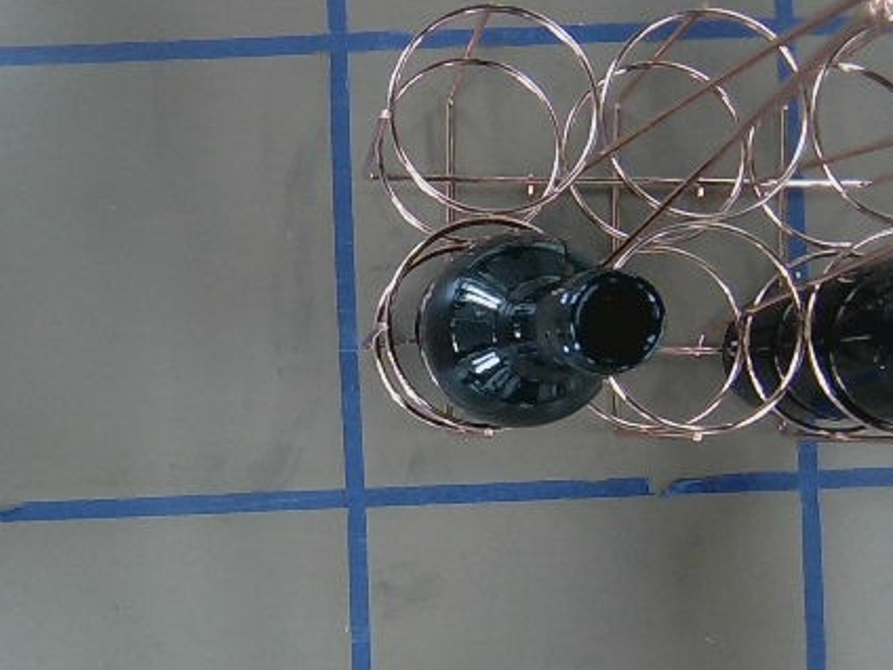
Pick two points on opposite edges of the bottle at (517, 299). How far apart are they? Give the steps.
Physical size ≈ 6.8 cm
Edges: (476, 245), (592, 397)
Size in the image = sqrt((592 - 476)^2 + (397 - 245)^2) = 191 px
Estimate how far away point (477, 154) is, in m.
0.51
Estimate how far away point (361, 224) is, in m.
0.51
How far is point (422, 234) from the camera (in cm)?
51.1
